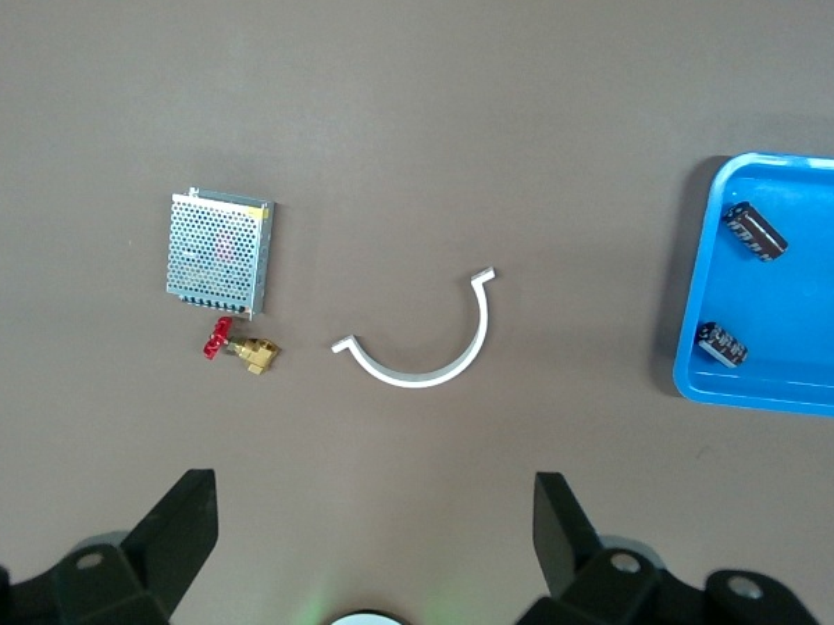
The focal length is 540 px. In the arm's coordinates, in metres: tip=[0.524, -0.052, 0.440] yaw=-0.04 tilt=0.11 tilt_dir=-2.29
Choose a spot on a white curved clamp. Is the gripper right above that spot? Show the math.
White curved clamp: pixel (412, 381)
Spot straight below the gripper: (427, 283)
Gap right in the image ≈ -0.019 m
Gap up in the image ≈ -0.111 m
Image right, in the arm's axes = (cos(yaw), sin(yaw)) = (cos(-0.04), sin(-0.04)) = (0.999, -0.040)
Image up, in the arm's axes = (-sin(yaw), cos(yaw)) = (0.040, 0.999)
Move = gap right * image right + gap up * image up = -0.019 * (0.999, -0.040) + (-0.111) * (0.040, 0.999) = (-0.023, -0.110) m
New position = tip + move = (0.524, -0.052) + (-0.023, -0.110) = (0.501, -0.162) m
Distance to move = sqrt((-0.023)^2 + (-0.110)^2) = 0.112 m
Lined up (within 0.02 m)? 0.112 >= 0.02, so no
